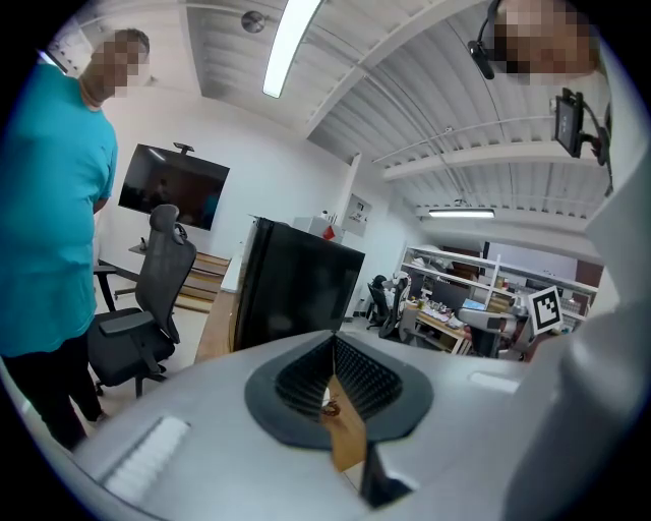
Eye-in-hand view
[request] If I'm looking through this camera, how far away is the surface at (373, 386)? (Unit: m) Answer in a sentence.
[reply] The estimated depth of the surface at (373, 386) from the camera is 0.07 metres.
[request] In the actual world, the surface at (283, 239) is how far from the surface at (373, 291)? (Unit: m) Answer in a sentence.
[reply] The 3D distance between the surface at (283, 239) and the surface at (373, 291) comes to 2.35 metres.
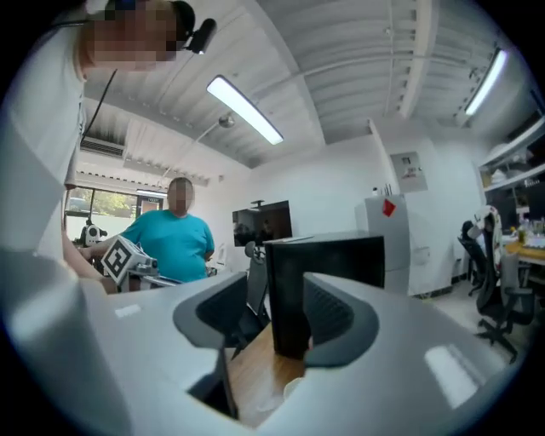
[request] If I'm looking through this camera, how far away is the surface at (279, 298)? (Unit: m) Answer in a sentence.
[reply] The estimated depth of the surface at (279, 298) from the camera is 0.39 metres.
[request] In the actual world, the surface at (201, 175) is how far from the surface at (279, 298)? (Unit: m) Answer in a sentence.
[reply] The 3D distance between the surface at (201, 175) and the surface at (279, 298) comes to 3.71 metres.
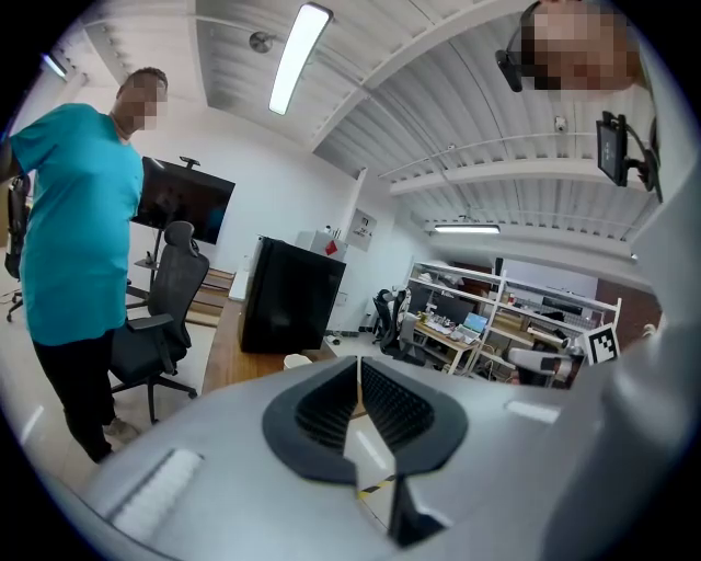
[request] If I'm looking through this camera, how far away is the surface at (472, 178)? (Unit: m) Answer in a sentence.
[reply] The estimated depth of the surface at (472, 178) from the camera is 1.56 metres.
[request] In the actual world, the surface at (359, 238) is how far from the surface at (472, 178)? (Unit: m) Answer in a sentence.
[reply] The 3D distance between the surface at (359, 238) and the surface at (472, 178) comes to 1.77 metres.
